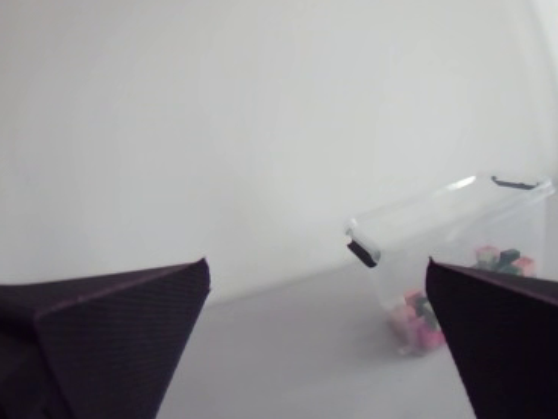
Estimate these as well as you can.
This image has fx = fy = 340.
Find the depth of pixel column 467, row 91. Somewhere near 76 centimetres.
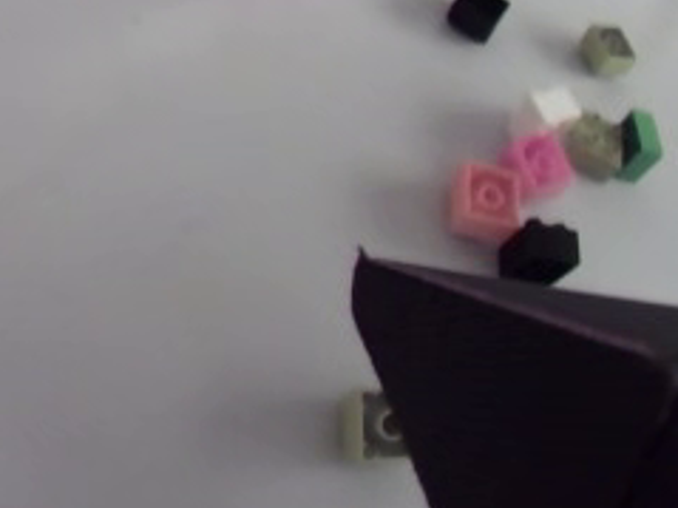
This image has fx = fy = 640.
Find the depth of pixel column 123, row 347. Somewhere near 26 centimetres.
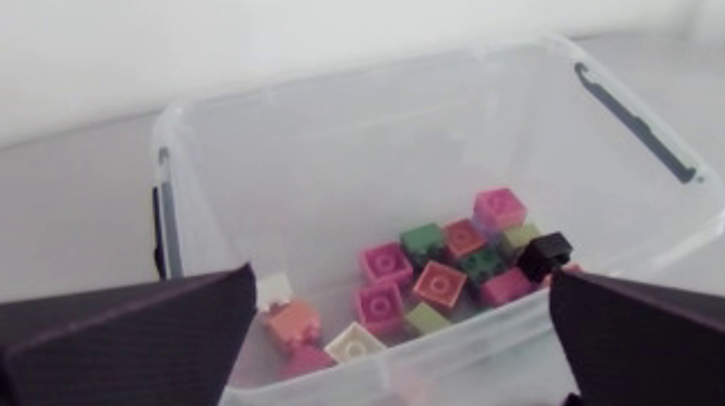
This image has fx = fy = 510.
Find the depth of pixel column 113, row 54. Somewhere near 50 centimetres.
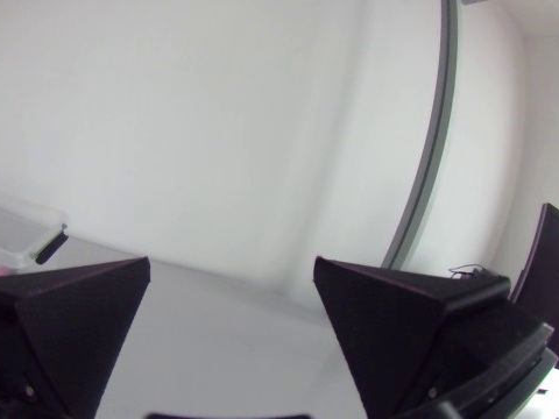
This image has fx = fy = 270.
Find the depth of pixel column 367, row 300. Somewhere near 8 centimetres.
